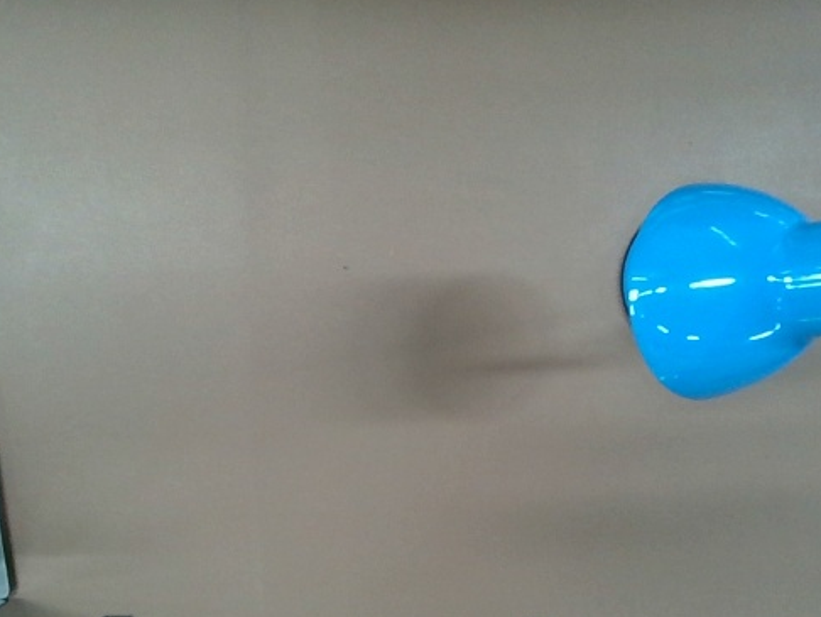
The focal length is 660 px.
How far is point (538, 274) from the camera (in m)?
0.565
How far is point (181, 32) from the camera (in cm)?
53.2
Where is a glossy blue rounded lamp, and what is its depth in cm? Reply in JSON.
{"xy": [732, 279], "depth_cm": 32.1}
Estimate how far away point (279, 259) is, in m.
0.562
